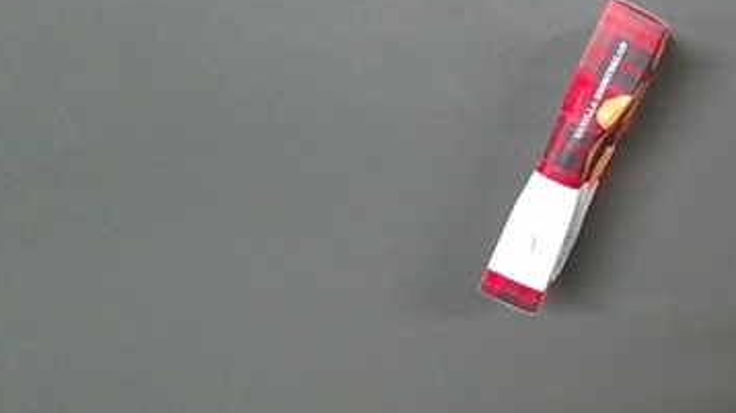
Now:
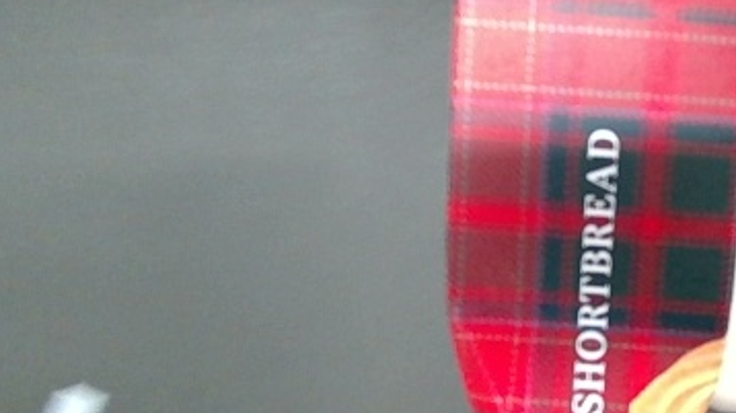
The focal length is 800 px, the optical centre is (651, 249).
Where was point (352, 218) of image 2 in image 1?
out of view
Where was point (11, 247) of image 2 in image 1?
[546, 11]
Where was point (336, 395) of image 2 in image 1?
out of view
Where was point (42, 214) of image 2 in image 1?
out of view
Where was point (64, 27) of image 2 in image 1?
out of view
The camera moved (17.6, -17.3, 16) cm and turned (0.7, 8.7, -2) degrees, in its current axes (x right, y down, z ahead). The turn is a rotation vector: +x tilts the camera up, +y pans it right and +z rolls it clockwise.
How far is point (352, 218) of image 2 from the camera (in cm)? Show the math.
Same point in image 1: out of view, so can't triangulate
Depth by eye ≈ 43.8 cm
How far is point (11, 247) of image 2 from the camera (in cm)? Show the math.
Same point in image 1: (546, 11)
Lens distortion: small
Without the rotation = (546, 11) rotated by (-0.7, -8.7, 2) degrees = (428, 9)
Parallax in x = 428 - 11 = 417 px
Pixels from centre = 428 - 651 = -223 px
Depth = (focal length * move right - pixels from centre * move ahead) / parallax = (800 * 17.6 - (-223) * 16) / 417 = (14080 - (-3568)) / 417 = 17648 / 417 = 42.3 cm
